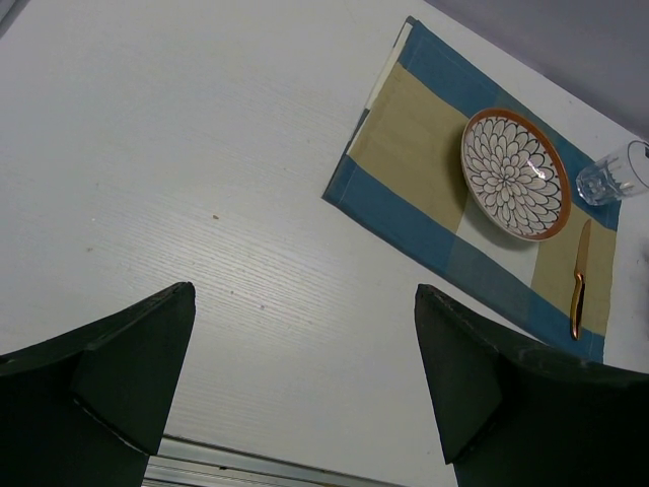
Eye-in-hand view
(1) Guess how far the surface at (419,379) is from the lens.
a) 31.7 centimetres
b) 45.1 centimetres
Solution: b)
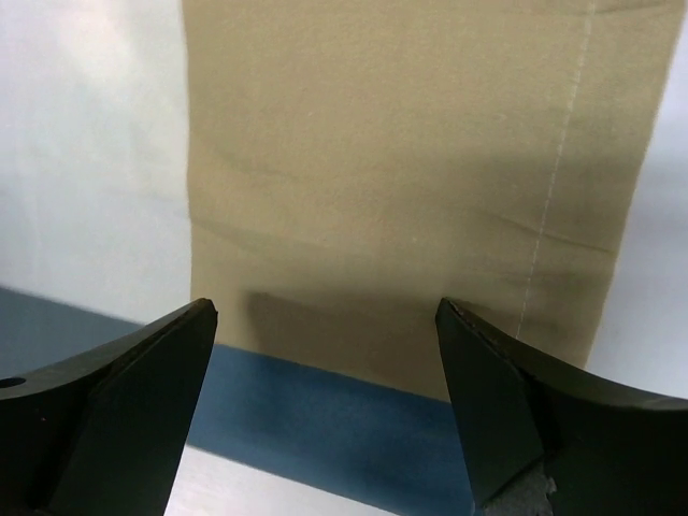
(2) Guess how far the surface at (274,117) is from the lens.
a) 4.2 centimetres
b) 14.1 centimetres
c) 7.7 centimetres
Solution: b)
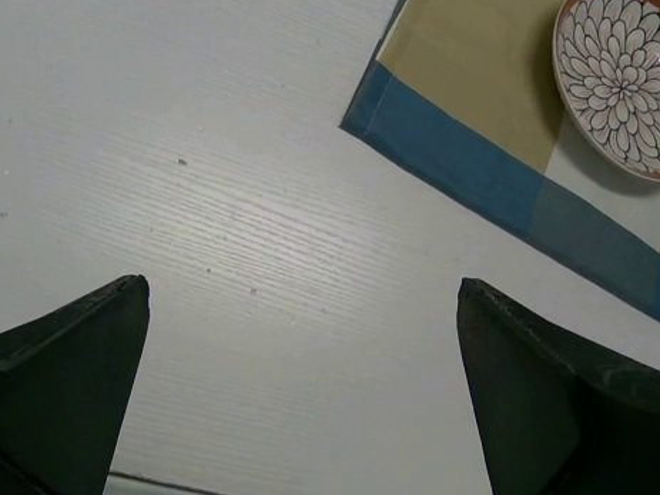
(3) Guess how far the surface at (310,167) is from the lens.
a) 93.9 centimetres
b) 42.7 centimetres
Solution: b)
